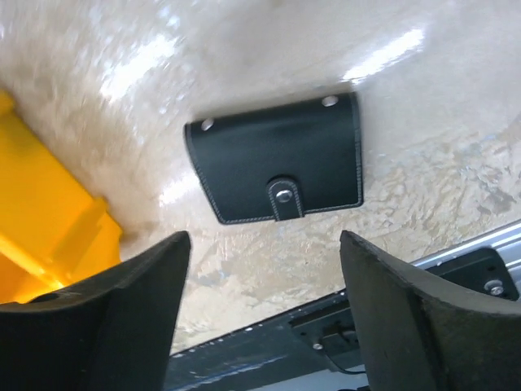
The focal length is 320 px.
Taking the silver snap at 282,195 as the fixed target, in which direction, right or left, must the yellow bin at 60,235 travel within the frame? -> right
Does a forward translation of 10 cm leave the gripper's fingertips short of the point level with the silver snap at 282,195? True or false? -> False
